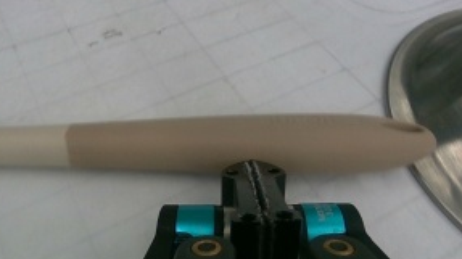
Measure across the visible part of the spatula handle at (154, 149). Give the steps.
Physical size ~ 1.6 cm
Opposite edges: (154, 121), (154, 171)
Size in pixels = 171 - 121 = 50 px
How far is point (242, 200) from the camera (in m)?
0.081
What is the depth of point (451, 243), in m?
0.110
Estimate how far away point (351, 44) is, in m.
0.156
